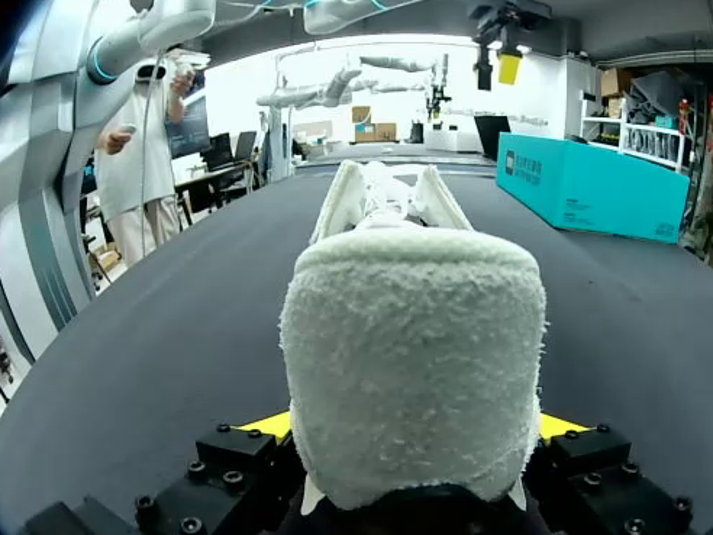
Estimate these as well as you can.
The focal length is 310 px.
Say the depth of pixel (603, 328).
Answer: 17.7 cm
Report the depth value at pixel (541, 183).
Answer: 43.4 cm
Depth of pixel (190, 150) from the viewer?
Answer: 184.3 cm
checking depth order, pixel (583, 222) or pixel (460, 187) nearer the camera?
Answer: Pixel (583, 222)
